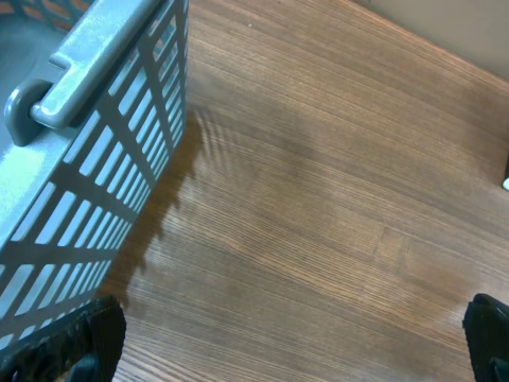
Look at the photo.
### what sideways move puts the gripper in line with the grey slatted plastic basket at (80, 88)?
left: 0.067 m

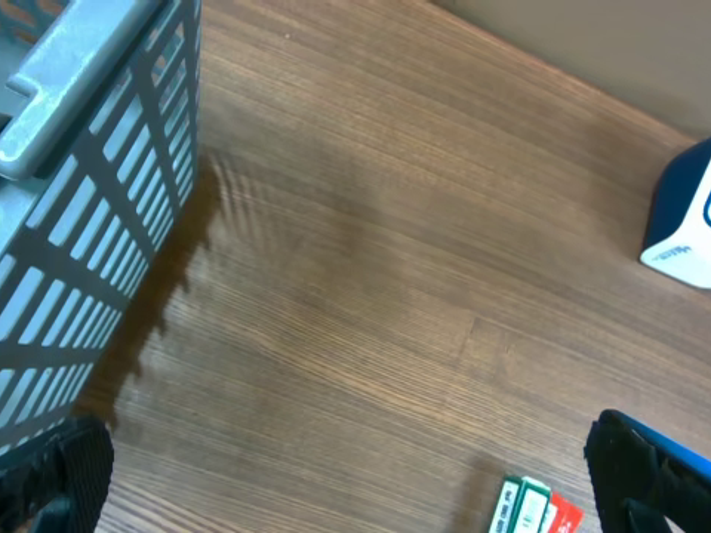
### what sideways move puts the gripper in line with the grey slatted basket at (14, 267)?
left: 0.095 m

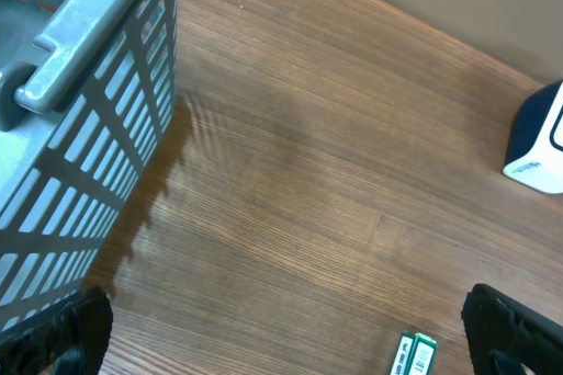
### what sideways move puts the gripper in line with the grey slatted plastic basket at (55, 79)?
left: 0.069 m

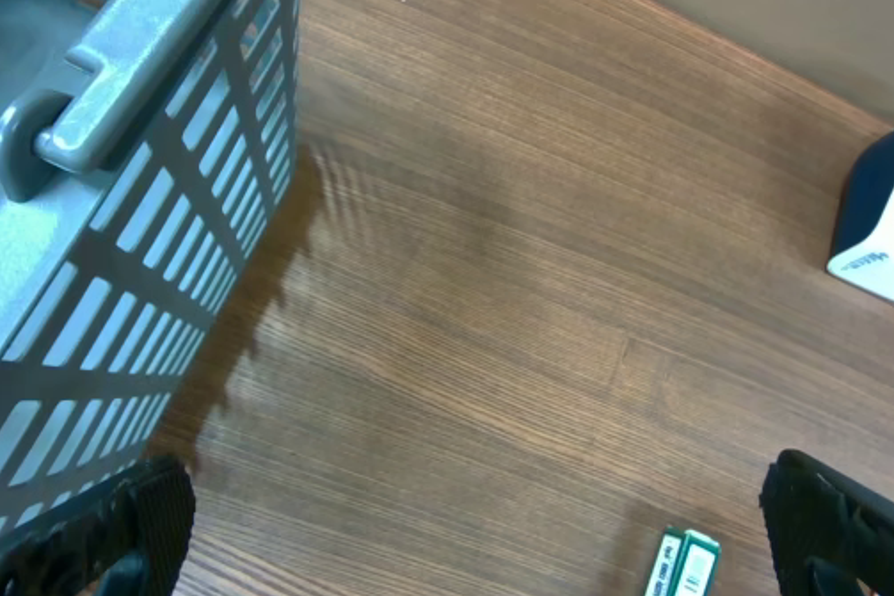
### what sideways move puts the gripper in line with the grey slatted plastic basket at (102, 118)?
left: 0.069 m

